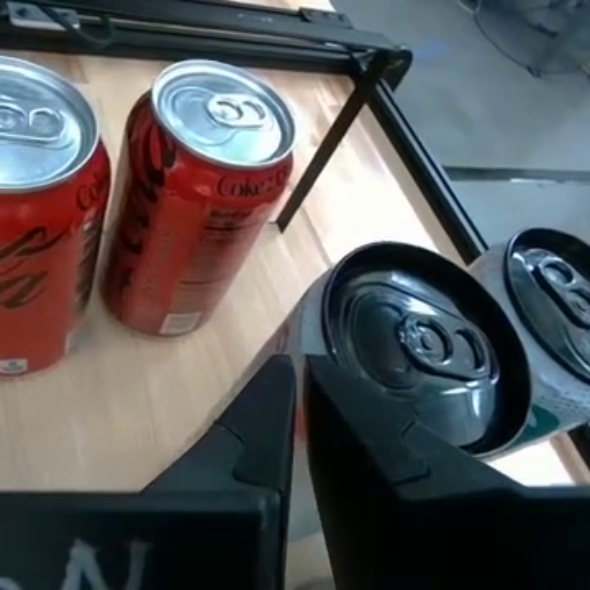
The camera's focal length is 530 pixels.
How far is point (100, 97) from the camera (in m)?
0.42
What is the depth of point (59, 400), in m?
0.24
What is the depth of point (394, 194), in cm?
48.0
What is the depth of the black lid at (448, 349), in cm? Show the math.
Physical span ≈ 5.4 cm
Edge pixels: (335, 269), (528, 407)
Span in the image = √((528 − 335)² + (407 − 269)²) = 237 px
Distance from the camera = focal length × physical span ÷ span in the image = 530 × 5.4 ÷ 237 = 12.1 cm
